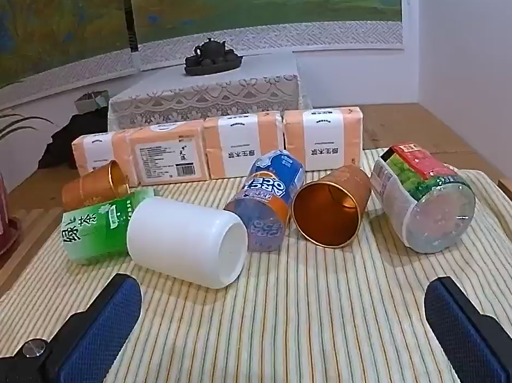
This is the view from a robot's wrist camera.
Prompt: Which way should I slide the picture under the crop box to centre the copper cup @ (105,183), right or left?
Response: right

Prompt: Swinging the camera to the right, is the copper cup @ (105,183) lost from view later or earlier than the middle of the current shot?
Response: earlier

